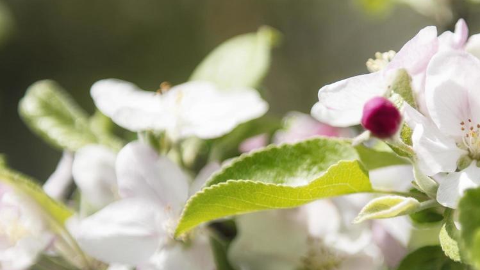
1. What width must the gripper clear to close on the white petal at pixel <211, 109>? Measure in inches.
~0.5 inches
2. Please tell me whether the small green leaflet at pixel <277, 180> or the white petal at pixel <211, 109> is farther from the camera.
The white petal
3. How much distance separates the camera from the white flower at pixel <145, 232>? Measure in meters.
~0.220 meters
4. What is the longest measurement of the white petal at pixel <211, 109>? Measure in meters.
~0.021 meters
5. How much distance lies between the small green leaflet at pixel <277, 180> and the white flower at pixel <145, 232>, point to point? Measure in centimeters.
~3.8 centimeters
